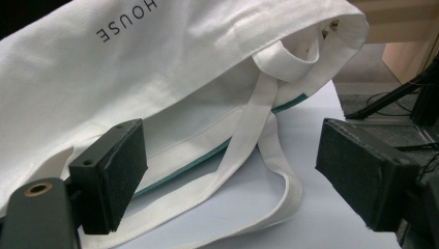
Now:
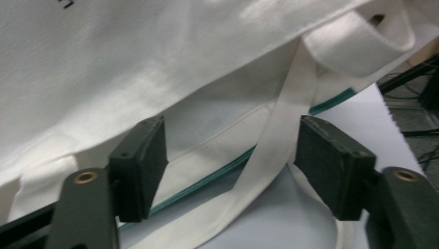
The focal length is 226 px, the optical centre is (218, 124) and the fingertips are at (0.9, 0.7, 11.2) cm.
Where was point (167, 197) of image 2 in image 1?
[167, 174]
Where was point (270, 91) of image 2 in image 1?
[245, 97]
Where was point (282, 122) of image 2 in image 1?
[250, 118]
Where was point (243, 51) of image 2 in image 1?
[218, 66]
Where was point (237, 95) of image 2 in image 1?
[220, 101]
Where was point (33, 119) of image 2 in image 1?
[77, 114]
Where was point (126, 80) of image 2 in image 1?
[140, 88]
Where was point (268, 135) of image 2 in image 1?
[241, 128]
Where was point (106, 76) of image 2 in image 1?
[126, 85]
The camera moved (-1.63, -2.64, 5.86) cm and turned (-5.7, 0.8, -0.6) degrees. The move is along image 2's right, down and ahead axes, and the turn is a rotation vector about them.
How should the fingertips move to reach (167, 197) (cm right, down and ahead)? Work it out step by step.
In image 1: (167, 174)
Lens distortion: small
Without the rotation = (167, 174) rotated by (5.7, -0.8, 0.6) degrees = (164, 150)
Shift in y = 150 - 197 = -47 px
Pixels from centre = 150 - 124 = 26 px
Depth = (focal length · move down - pixels from centre · move ahead) / shift = (226 · (-2.64) - 26 · 5.86) / (-47) = (-596.64 - 152.36) / (-47) = -749 / (-47) = 15.9 cm
Right of the camera = (x - centre x) · depth / focal length = (167 - 218) · 15.9 / 226 = -3.6 cm
Down from the camera = (y - centre y) · depth / focal length = (197 - 124) · 15.9 / 226 = 5.1 cm
From the fingertips = (right, down, depth) - fingertips = (-3.6, 5.1, 15.9) - (0.9, 0.7, 11.2) = (-4.5, 4.4, 4.7) cm
Between the fingers? no
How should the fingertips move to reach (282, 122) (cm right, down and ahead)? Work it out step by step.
In image 1: (250, 118)
Lens distortion: small
Without the rotation = (250, 118) rotated by (5.7, -0.8, 0.6) degrees = (247, 96)
Shift in x = 247 - 282 = -35 px
Pixels from centre = 247 - 218 = 29 px
Depth = (focal length · move right - pixels from centre · move ahead) / shift = (226 · (-1.63) - 29 · 5.86) / (-35) = (-368.38 - 169.94) / (-35) = -538.32 / (-35) = 15.4 cm
Right of the camera = (x - centre x) · depth / focal length = (282 - 218) · 15.4 / 226 = 4.4 cm
Down from the camera = (y - centre y) · depth / focal length = (122 - 124) · 15.4 / 226 = -0.1 cm
From the fingertips = (right, down, depth) - fingertips = (4.4, -0.1, 15.4) - (0.9, 0.7, 11.2) = (3.5, -0.8, 4.2) cm
Between the fingers? no
